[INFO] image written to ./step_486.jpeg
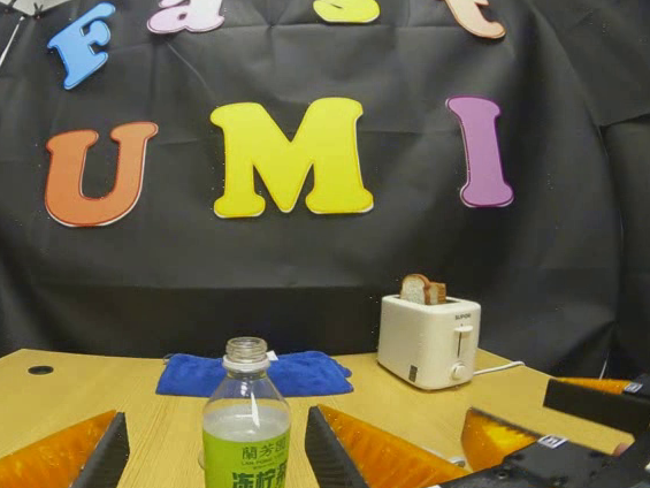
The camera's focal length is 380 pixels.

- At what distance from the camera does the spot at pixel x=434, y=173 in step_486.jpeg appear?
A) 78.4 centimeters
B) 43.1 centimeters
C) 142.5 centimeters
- A)
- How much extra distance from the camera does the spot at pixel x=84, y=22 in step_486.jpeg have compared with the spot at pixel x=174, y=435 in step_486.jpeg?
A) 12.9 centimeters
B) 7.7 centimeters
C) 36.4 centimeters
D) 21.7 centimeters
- C)
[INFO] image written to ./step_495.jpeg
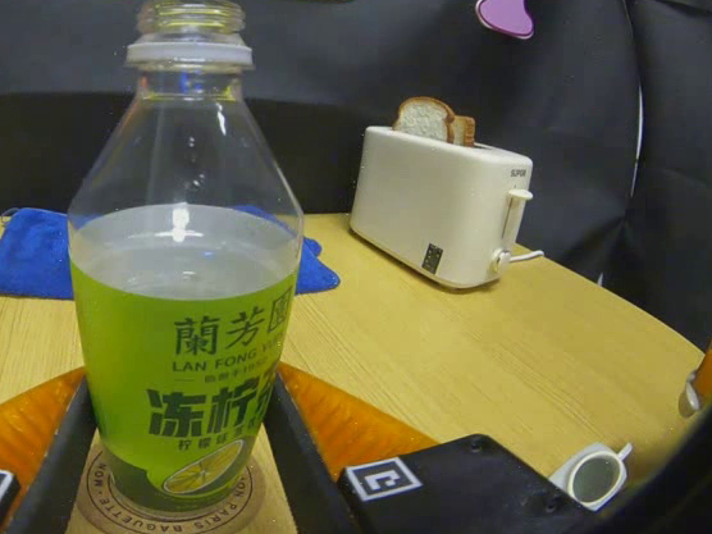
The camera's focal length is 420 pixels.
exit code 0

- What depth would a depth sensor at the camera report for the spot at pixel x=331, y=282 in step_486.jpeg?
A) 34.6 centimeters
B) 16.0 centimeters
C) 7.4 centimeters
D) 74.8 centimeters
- D)
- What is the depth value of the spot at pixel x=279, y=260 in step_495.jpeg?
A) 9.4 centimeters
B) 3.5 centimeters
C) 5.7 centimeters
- A)
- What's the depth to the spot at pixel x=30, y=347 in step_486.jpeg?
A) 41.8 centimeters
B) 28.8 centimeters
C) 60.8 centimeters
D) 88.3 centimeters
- C)
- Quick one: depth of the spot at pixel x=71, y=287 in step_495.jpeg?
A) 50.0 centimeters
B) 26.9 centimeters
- B)
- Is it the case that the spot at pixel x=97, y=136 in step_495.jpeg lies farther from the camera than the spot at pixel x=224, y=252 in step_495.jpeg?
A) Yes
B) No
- A)
